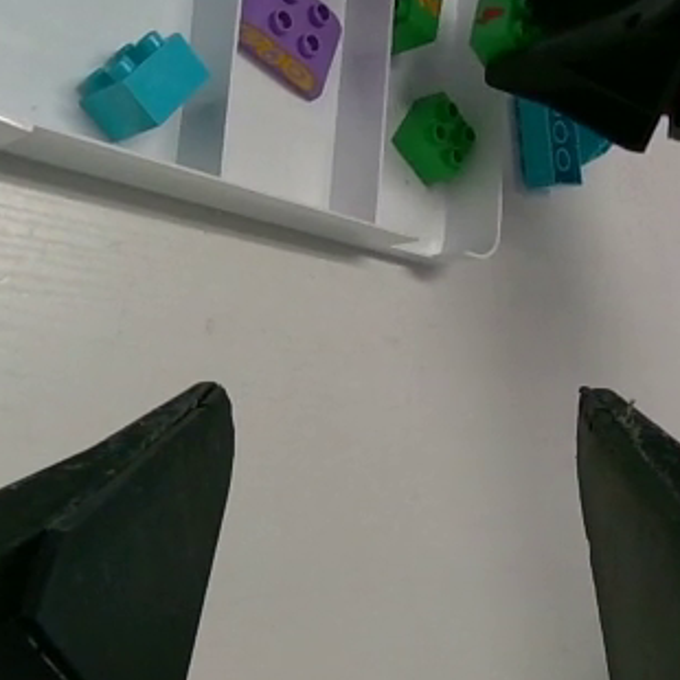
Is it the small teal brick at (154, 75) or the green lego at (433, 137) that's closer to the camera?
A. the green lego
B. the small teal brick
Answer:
B. the small teal brick
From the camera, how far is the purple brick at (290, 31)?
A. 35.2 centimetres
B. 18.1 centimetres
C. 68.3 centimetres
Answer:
A. 35.2 centimetres
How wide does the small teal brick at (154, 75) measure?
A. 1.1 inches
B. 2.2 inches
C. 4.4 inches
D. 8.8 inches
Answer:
A. 1.1 inches
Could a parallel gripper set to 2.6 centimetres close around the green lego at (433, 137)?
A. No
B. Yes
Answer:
A. No
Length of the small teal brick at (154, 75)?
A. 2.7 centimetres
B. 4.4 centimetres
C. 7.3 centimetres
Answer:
B. 4.4 centimetres
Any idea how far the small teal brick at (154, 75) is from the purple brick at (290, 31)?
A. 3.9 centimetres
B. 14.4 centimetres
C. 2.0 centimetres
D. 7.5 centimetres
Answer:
D. 7.5 centimetres
